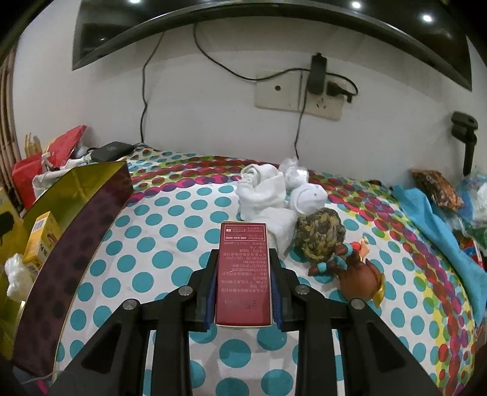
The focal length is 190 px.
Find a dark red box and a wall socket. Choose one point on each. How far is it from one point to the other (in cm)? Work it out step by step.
Dark red box: pixel (243, 274), depth: about 9.2 cm
Wall socket: pixel (298, 97), depth: about 29.7 cm
Offset across the image: about 25.9 cm
Depth offset = 29.7 - 9.2 = 20.5 cm
Distance = sqrt(offset across the image^2 + depth offset^2) = sqrt(25.9^2 + 20.5^2) = 33.0 cm
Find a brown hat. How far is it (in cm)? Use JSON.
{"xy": [329, 241], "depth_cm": 15.6}
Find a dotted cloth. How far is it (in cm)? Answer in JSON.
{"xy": [158, 241], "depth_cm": 20.2}
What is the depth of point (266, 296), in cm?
8.5
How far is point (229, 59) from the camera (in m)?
0.284
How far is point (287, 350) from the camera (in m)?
0.112
